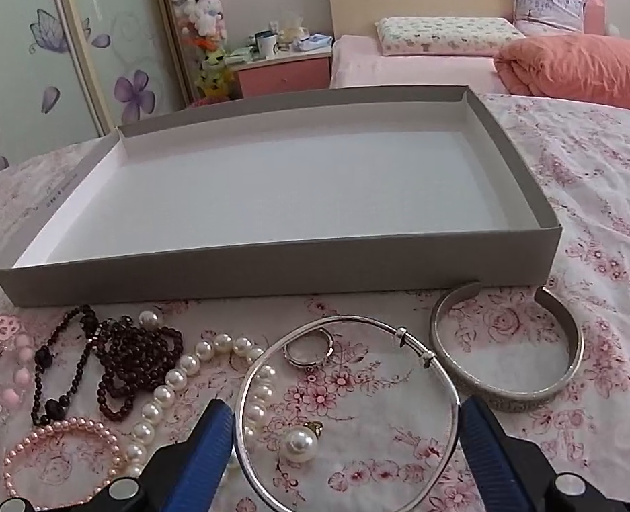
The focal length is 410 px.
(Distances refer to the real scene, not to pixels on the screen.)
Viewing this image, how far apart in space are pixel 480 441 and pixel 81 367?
0.184m

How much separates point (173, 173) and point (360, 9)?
6.405ft

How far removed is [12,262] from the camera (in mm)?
229

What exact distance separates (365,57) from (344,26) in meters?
0.455

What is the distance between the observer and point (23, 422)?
0.529ft

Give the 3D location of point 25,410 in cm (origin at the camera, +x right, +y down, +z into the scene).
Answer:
(-15.3, 7.5, 16.7)

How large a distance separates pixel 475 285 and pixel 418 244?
1.44 inches

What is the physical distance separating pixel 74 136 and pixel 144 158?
50.86 inches

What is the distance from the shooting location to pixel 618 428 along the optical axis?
11.7cm

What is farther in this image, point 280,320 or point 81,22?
point 81,22

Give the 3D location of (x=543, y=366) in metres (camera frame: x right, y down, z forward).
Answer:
(0.094, 0.044, 0.147)

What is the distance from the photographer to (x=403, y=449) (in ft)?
0.437

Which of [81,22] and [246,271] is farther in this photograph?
[81,22]

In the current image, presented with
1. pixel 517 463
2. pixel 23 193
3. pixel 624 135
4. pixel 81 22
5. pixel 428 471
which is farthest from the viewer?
pixel 81 22

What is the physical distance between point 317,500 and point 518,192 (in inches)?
7.45

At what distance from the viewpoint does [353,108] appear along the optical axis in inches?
13.22

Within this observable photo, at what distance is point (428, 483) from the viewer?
110 millimetres

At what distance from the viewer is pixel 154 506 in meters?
0.066

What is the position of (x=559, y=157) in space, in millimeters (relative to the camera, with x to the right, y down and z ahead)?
(184, -80, 273)

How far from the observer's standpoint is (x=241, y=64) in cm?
185.5

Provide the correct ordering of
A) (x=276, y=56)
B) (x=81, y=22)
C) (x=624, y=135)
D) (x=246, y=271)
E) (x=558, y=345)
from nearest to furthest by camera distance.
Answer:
(x=558, y=345) < (x=246, y=271) < (x=624, y=135) < (x=81, y=22) < (x=276, y=56)

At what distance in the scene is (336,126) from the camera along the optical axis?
33.7cm

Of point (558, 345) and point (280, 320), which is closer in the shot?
point (558, 345)
